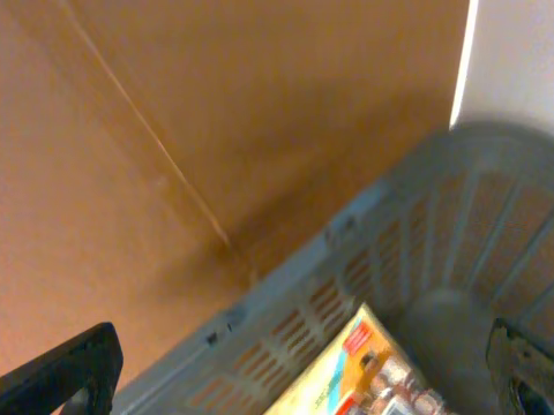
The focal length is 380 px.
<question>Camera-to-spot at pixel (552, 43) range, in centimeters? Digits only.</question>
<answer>40.5</answer>
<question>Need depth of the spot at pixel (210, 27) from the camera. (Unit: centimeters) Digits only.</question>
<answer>29.2</answer>
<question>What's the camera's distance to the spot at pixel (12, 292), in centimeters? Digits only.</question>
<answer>32.3</answer>
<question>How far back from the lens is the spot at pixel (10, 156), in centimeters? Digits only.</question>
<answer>26.6</answer>
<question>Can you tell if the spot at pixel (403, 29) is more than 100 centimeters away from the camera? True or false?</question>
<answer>false</answer>
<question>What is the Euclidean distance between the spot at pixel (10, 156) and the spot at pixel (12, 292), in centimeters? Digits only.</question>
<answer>12.4</answer>
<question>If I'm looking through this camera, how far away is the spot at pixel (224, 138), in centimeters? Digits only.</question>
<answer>35.9</answer>
